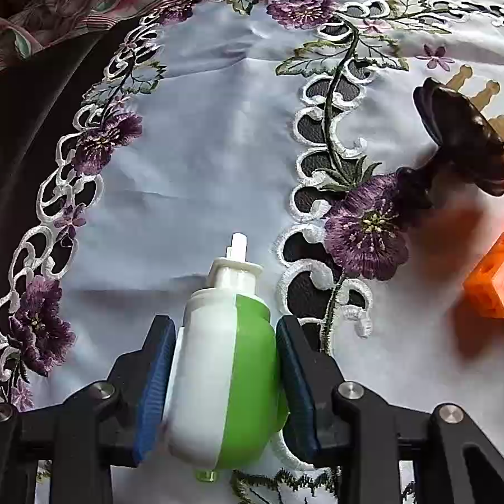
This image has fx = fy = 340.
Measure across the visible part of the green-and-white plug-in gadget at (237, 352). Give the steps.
Actual size: about 3.2 cm
Endpoints: (172, 363), (275, 346)
Apparent size = sqrt((275 - 172)^2 + (363 - 346)^2) = 104 px
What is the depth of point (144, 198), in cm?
19.9
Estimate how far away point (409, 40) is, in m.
0.202
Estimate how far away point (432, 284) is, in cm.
13.3
